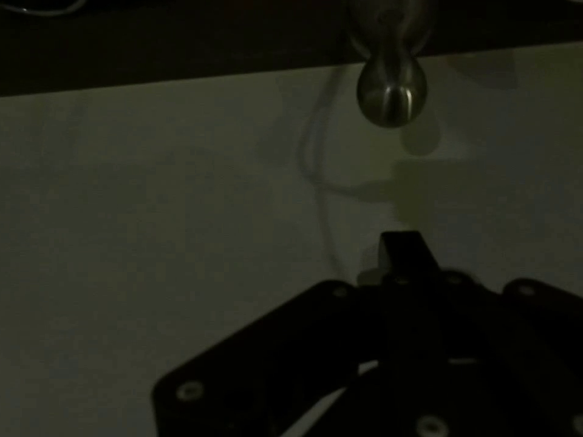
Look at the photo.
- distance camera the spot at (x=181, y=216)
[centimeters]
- It's roughly 35.4 cm from the lens.
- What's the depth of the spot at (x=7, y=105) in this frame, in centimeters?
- Depth: 42.4 cm.
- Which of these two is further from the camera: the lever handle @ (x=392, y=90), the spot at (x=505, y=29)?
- The spot at (x=505, y=29) is further away.
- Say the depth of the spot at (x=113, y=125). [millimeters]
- Roughly 390 mm.
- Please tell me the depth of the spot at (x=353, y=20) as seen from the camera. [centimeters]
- I'd say 22.9 cm.
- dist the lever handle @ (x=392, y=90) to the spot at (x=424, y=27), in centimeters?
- Looks like 6.0 cm.
